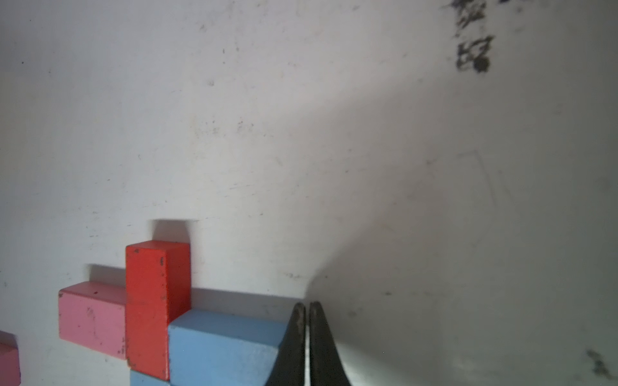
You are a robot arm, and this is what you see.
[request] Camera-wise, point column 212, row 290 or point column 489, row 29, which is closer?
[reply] Point column 489, row 29.
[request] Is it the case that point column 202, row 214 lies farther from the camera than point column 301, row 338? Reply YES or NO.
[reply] YES.
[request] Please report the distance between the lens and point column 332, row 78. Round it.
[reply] Around 9 cm.
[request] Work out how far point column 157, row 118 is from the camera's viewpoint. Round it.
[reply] Around 12 cm.
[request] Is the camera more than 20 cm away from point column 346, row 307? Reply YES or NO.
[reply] NO.
